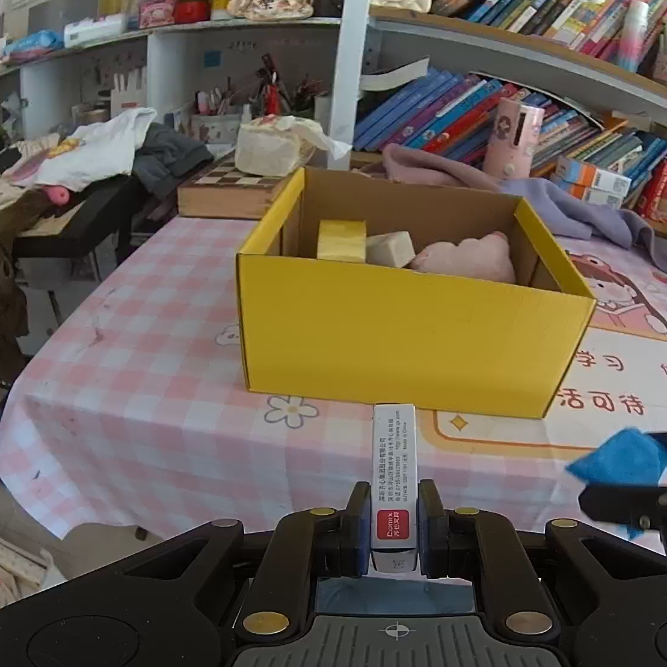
Q1. which way does the pink plush need to move to get to the yellow tape roll? left or right?
A1. left

Q2. To reach the slim white carton at (393, 480), which vertical direction in the picture must the pink plush travel?
A2. down

Q3. If the yellow tape roll is your reference, is the slim white carton at (393, 480) up or down in this image?
A3. down

